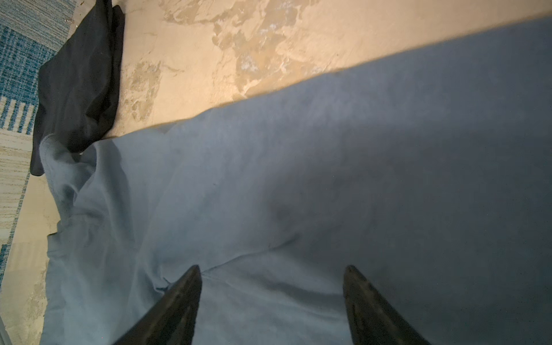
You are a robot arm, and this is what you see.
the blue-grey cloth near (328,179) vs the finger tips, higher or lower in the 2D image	higher
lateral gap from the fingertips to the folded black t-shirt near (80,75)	29.9 cm to the left
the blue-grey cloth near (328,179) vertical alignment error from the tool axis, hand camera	2.2 cm up
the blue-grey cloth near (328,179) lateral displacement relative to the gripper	4.1 cm to the right
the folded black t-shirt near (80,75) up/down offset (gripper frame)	7.6 cm up
